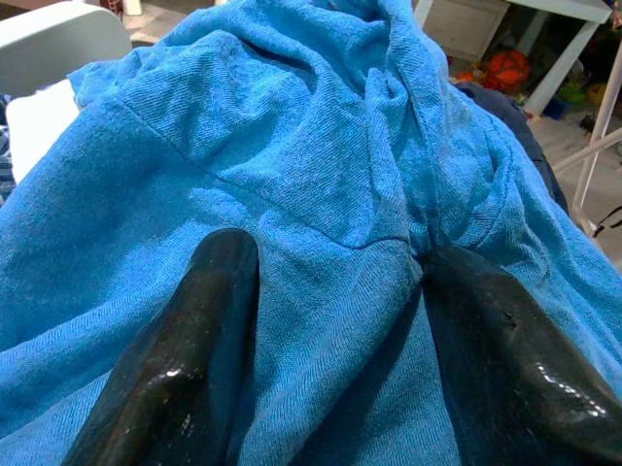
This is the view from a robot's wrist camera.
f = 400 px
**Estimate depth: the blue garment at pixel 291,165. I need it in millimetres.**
Estimated at 105mm.

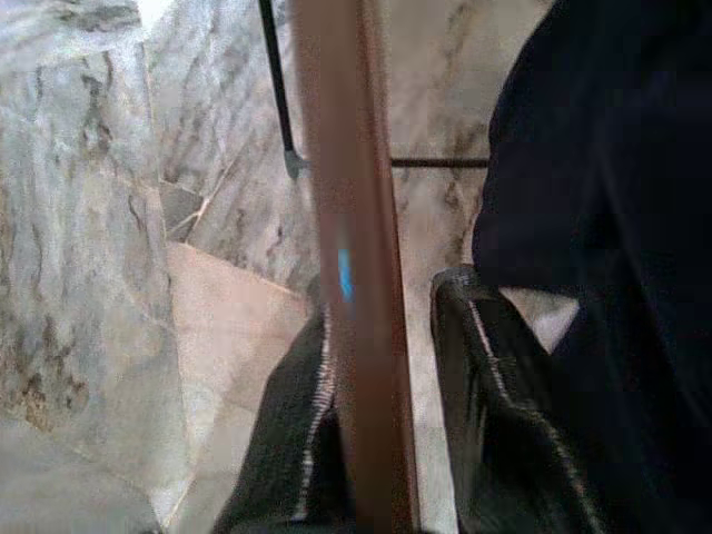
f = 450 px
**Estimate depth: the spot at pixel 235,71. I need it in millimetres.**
Estimated at 891mm.

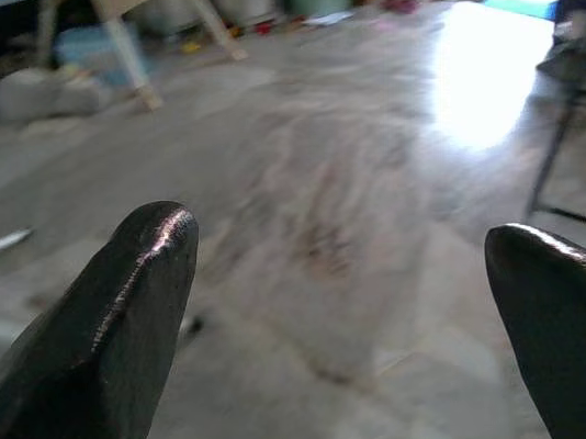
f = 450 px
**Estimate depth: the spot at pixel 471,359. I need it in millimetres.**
Estimated at 841mm.

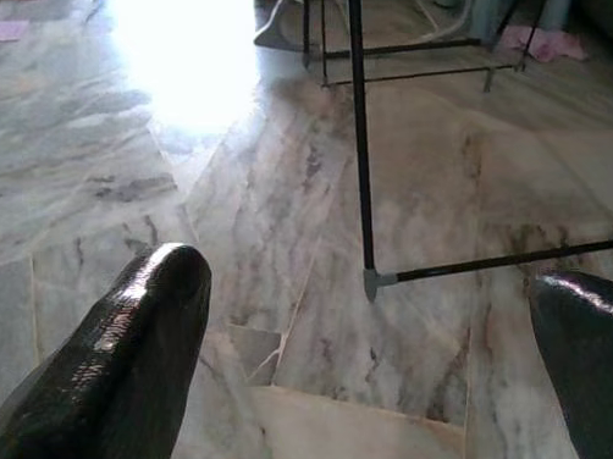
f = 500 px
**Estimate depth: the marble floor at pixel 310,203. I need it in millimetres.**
Estimated at 1017mm.

